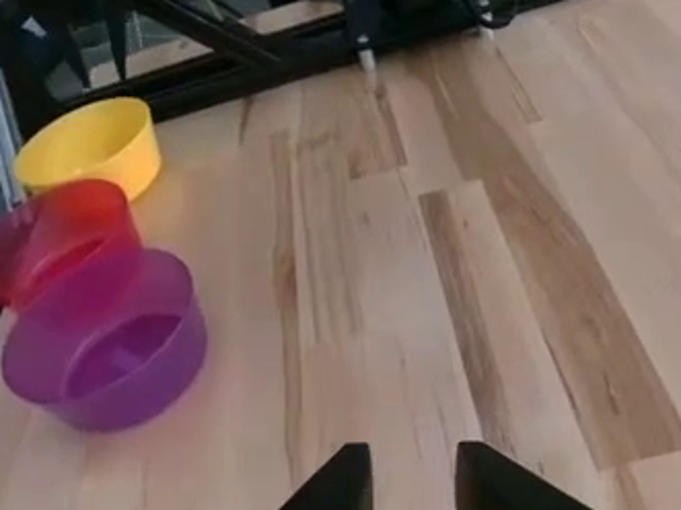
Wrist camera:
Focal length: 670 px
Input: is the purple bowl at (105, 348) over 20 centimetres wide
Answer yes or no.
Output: no
